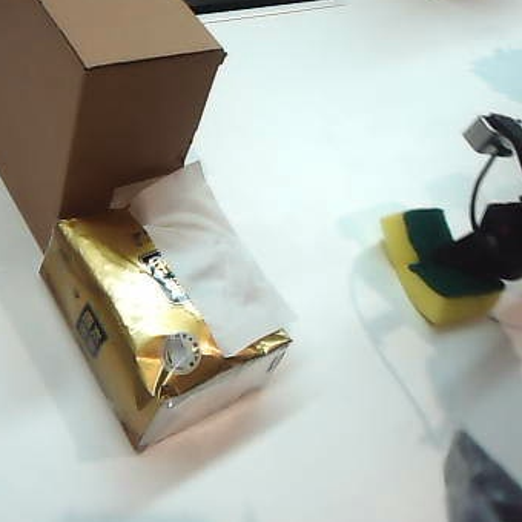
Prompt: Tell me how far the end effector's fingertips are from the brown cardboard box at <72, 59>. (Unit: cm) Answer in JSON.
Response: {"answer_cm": 29.9}

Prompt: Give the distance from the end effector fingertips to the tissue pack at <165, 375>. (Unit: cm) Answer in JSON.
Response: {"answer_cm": 29.7}

